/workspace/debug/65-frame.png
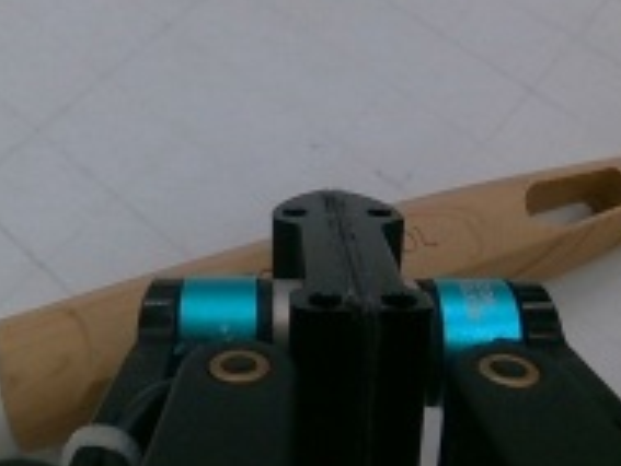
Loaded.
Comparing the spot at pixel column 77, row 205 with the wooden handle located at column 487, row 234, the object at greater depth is the spot at pixel column 77, row 205.
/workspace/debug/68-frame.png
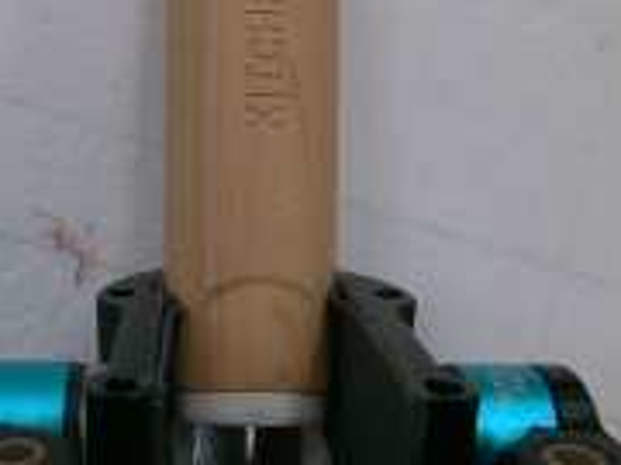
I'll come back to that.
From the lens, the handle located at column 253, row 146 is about 8.3 cm away.
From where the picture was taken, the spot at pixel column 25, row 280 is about 10.4 cm away.
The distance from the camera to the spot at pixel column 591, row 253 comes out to 12.3 cm.
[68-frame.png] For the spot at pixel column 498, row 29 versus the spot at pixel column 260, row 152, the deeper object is the spot at pixel column 498, row 29.
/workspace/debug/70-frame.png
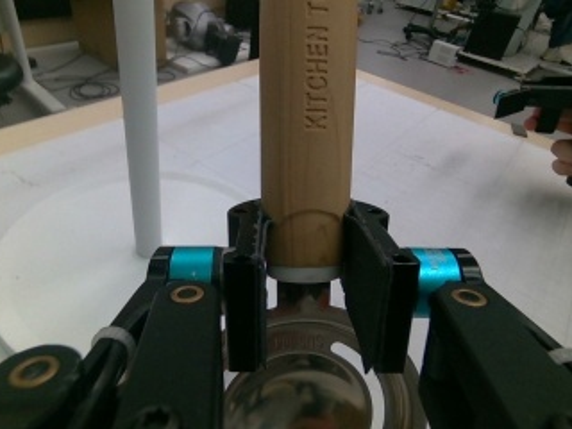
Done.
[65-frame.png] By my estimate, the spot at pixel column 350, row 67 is 15.9 cm from the camera.
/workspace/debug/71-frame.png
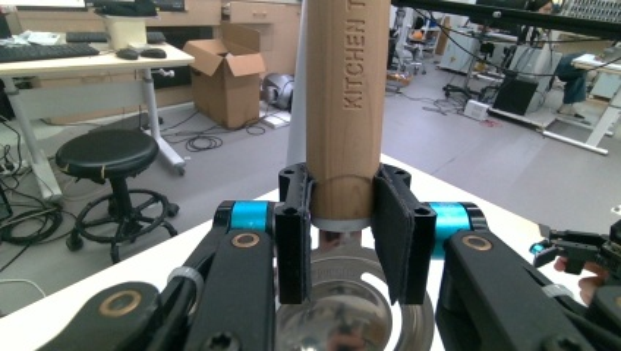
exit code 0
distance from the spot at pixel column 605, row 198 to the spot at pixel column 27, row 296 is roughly 310.1 cm
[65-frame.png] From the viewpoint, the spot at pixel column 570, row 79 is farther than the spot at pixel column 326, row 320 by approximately 8.9 cm.
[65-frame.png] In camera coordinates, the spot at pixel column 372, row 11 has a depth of 16.8 cm.
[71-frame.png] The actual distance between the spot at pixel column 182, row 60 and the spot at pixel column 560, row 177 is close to 259.7 cm.
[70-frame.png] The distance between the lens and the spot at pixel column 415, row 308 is 7.8 cm.
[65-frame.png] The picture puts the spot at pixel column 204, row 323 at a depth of 7.8 cm.
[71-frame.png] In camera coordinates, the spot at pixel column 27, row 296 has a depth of 107.5 cm.
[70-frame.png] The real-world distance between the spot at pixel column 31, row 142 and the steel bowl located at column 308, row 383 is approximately 44.0 cm.
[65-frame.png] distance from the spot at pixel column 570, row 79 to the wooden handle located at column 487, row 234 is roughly 6.8 cm
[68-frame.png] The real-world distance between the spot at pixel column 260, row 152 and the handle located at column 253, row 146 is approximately 0.1 cm.
